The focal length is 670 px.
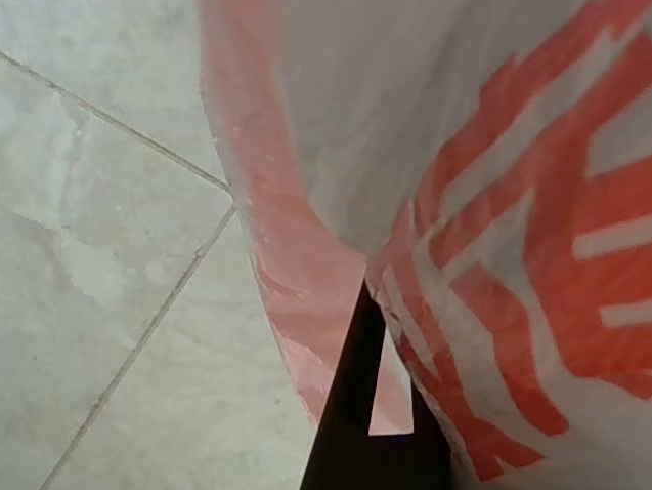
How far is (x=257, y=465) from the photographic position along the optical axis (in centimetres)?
47.9

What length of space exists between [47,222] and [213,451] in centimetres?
19.0

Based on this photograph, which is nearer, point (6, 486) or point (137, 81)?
point (137, 81)

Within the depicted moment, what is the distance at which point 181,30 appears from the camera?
34.6 centimetres

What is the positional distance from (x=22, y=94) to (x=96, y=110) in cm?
3.6

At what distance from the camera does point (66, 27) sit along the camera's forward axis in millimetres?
345

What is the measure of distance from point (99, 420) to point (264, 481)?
0.398 ft

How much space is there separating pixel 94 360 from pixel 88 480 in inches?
4.03

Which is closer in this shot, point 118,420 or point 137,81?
point 137,81

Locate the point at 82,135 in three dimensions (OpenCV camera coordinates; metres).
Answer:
(-0.126, -0.057, 0.369)

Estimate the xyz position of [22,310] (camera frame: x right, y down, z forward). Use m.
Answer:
(-0.177, 0.039, 0.415)

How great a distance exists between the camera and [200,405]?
452 mm

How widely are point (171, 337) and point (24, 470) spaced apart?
14.8cm

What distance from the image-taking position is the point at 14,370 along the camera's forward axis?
0.435m

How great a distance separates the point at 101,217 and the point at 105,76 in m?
0.080

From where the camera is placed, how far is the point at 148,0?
1.114 feet

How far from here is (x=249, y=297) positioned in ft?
1.366

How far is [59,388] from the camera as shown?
0.441 m

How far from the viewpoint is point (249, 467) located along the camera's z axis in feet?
1.573

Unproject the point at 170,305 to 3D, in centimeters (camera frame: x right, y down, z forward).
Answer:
(-9.3, 3.7, 41.8)
